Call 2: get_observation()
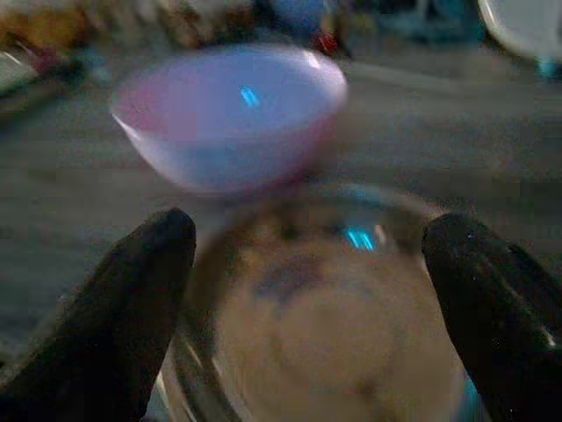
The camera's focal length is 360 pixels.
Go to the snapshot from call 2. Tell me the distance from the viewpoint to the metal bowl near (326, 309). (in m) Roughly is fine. 0.16m
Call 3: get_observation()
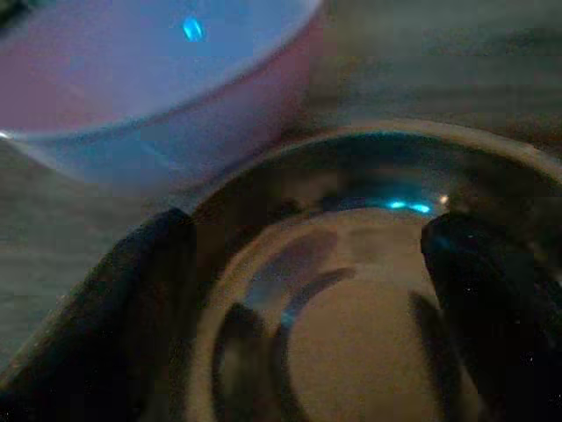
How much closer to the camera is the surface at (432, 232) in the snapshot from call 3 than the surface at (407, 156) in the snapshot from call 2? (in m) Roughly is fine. 0.16m
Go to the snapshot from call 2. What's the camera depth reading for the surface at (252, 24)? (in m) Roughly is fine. 0.49m
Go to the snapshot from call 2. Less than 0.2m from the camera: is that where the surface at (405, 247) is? Yes
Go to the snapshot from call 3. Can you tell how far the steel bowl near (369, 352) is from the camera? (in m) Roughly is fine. 0.10m
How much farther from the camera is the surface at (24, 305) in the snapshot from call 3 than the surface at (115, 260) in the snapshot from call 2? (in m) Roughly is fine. 0.07m
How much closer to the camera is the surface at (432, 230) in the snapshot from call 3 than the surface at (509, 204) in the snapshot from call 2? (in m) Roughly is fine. 0.12m
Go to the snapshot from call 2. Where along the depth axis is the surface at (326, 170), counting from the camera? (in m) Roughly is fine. 0.24m
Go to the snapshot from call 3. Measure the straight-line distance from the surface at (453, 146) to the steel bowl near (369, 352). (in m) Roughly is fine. 0.07m
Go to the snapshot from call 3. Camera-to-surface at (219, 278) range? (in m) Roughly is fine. 0.12m
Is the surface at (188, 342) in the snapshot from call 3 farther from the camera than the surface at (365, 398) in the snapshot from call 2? No
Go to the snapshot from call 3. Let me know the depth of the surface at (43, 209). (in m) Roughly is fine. 0.17m
